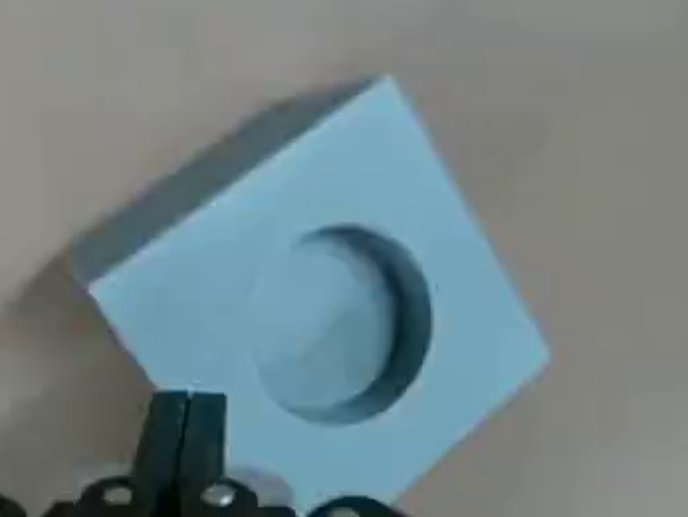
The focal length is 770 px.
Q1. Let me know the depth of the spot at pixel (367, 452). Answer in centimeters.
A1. about 20.1 cm

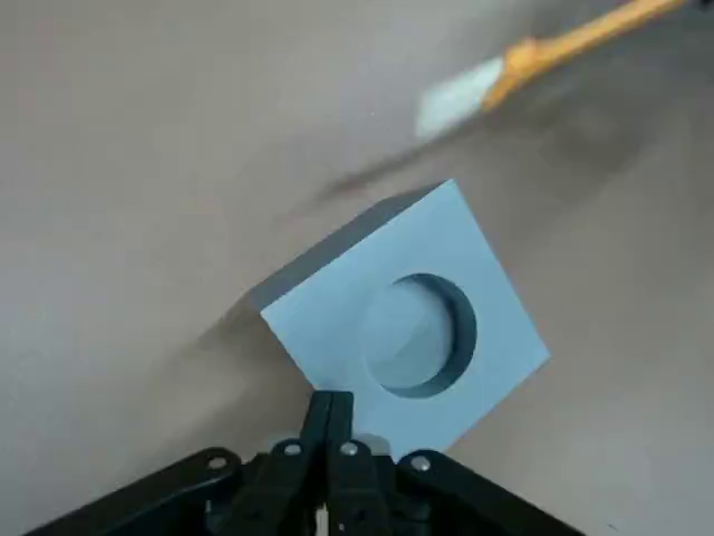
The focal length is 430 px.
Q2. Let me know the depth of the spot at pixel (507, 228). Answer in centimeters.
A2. about 27.1 cm

